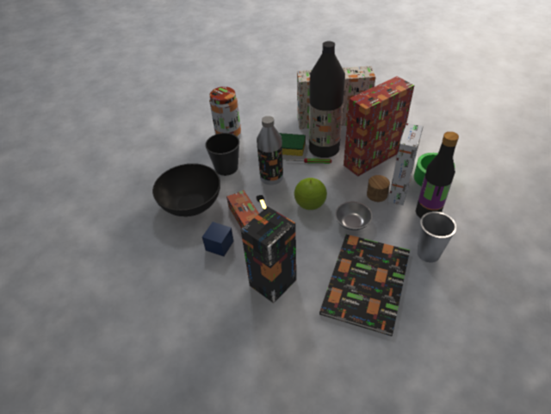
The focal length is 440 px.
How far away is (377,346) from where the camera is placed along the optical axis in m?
0.836

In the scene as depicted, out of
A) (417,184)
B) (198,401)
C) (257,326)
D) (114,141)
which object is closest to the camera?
(198,401)

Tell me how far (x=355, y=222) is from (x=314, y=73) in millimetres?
374

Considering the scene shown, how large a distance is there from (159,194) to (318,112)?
1.488 feet

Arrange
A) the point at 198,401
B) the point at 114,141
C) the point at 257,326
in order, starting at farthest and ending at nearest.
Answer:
the point at 114,141
the point at 257,326
the point at 198,401

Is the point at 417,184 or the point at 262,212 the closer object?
the point at 262,212

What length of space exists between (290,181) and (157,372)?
57.4cm

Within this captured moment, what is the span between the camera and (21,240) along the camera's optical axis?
106.4 cm

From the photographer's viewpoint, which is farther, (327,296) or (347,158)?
(347,158)

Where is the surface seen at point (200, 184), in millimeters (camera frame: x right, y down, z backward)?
(-198, -60, -1151)

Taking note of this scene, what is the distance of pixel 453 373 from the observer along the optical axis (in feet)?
2.604

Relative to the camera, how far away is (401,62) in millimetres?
1570

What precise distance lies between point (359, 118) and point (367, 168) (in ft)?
0.552

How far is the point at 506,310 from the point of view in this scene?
34.52 inches

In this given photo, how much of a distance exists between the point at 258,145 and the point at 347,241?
0.318 m

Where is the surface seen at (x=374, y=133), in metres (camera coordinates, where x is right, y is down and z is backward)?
(0.246, -0.183, -1.090)

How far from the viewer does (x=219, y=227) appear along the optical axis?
0.998 metres

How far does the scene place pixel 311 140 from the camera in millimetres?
1209

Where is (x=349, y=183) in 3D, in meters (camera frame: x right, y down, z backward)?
(0.194, -0.062, -1.150)

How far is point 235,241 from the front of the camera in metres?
1.032

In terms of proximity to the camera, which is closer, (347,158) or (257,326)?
(257,326)

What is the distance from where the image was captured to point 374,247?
98.7 cm

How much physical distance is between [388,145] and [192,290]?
2.071ft
